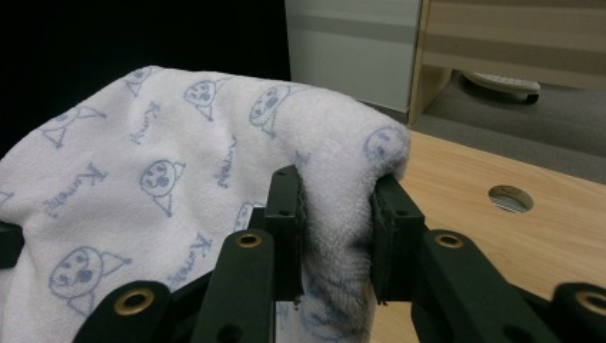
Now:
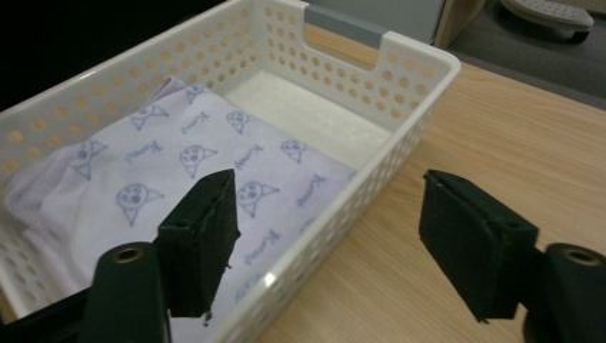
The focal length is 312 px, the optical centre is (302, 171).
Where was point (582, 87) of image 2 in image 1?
[539, 138]
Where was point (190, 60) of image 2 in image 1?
hidden
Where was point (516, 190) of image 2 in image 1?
[414, 194]
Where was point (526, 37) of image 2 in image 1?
[489, 101]
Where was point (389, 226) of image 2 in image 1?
hidden
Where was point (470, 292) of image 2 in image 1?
on the gripper
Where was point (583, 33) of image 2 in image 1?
[534, 95]
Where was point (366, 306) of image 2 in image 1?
hidden
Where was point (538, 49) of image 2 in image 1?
[499, 109]
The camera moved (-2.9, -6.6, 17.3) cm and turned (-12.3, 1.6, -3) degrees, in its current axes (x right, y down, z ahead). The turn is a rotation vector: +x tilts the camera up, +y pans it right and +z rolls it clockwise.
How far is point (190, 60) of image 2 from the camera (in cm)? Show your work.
In image 1: hidden, so can't triangulate
Depth ≈ 27.2 cm
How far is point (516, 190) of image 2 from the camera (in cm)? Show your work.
In image 1: (414, 194)
Lens distortion: small
Corrected for the turn = (414, 194) rotated by (12.3, -1.6, 3) degrees = (405, 132)
Parallax in x = 405 - 516 = -111 px
Pixels from centre = 405 - 302 = 103 px
Depth = (focal length · move right - pixels from centre · move ahead) / parallax = (312 · (-2.9) - 103 · 17.3) / (-111) = (-904.8 - 1781.9) / (-111) = -2686.7 / (-111) = 24.2 cm
